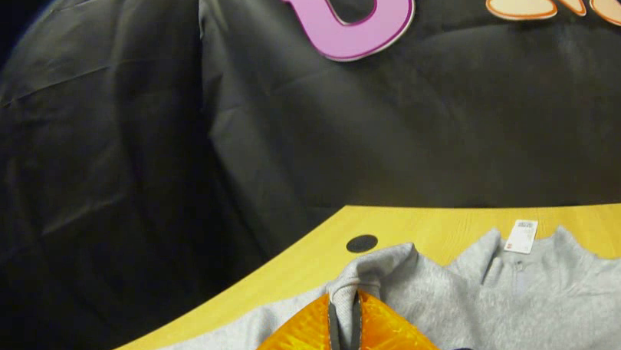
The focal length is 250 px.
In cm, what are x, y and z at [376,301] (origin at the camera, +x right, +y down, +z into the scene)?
(3.4, 7.8, 11.3)

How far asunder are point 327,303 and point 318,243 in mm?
354

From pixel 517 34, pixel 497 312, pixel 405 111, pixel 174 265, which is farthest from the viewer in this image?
pixel 174 265

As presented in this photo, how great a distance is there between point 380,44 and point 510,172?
13.51 inches

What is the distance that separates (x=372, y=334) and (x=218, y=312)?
0.326 meters

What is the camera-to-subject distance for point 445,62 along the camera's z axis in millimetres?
314

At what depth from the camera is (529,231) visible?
241mm

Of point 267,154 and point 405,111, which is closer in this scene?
point 405,111

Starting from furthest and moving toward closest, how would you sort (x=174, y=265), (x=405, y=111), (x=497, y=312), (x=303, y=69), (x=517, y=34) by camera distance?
(x=174, y=265) > (x=303, y=69) > (x=405, y=111) > (x=517, y=34) > (x=497, y=312)

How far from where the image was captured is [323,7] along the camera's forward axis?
0.398 metres

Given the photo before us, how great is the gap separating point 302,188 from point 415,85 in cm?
43.4

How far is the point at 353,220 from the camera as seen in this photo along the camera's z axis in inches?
20.41

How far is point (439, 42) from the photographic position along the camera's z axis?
0.302 m

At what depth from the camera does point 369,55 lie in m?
0.395

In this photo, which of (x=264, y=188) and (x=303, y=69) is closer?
(x=303, y=69)

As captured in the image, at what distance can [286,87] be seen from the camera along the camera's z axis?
1.855 feet

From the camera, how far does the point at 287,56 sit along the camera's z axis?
1.715ft

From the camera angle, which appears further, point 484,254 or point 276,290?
point 276,290

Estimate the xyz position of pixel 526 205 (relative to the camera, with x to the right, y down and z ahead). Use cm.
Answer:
(37.9, 5.9, 30.6)

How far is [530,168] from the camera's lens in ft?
0.923

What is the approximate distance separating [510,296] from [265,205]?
2.400 ft

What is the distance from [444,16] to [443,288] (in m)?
0.430

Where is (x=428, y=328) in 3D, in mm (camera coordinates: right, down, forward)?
(86, 135, 137)
